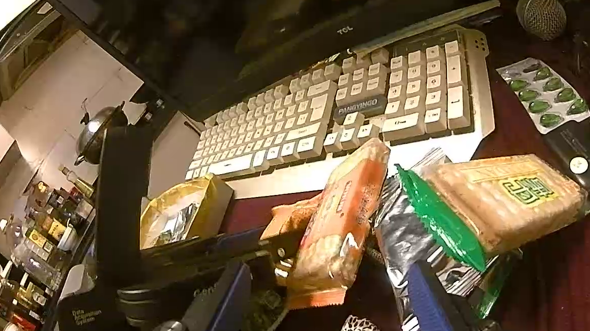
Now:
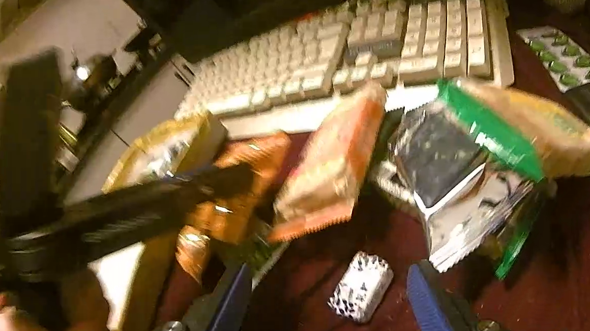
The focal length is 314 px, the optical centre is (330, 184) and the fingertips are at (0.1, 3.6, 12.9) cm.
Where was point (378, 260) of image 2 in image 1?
[365, 322]
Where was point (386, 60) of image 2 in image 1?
[372, 118]
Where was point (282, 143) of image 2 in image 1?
[290, 218]
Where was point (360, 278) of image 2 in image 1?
out of view
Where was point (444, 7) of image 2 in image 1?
[423, 56]
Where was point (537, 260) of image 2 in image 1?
[512, 314]
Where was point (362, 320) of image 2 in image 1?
out of view
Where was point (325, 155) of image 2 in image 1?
[327, 227]
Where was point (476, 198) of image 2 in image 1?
[443, 271]
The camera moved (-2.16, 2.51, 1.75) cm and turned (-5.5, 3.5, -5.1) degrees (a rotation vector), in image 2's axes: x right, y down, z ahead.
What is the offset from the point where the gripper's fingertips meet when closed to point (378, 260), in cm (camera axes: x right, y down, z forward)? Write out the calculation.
Match in image 1: (365, 322)
Lens distortion: small
Without the rotation = (365, 322) rotated by (5.5, -3.5, 5.1) degrees = (334, 289)
Disparity in x = 334 - 378 = -44 px
Pixels from centre = 334 - 330 = 4 px
Depth = (focal length * move right - pixels from centre * move ahead) / disparity = (314 * (-2.16) - 4 * 1.75) / (-44) = (-678.24 - 7) / (-44) = -685.24 / (-44) = 15.6 cm
Right of the camera: about 2.5 cm
Down from the camera: about 3.9 cm
From the fingertips = (right, down, depth) - fingertips = (2.5, 3.9, 15.6) - (0.1, 3.6, 12.9) = (2.4, 0.3, 2.7) cm
Between the fingers? no
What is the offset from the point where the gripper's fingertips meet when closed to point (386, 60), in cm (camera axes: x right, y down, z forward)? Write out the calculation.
Match in image 1: (372, 118)
Lens distortion: too large to triangulate
Depth by eye: about 26.1 cm
Right of the camera: about 5.0 cm
Down from the camera: about -11.0 cm
From the fingertips = (right, down, depth) - fingertips = (5.0, -11.0, 26.1) - (0.1, 3.6, 12.9) = (4.9, -14.6, 13.2) cm
Between the fingers? no
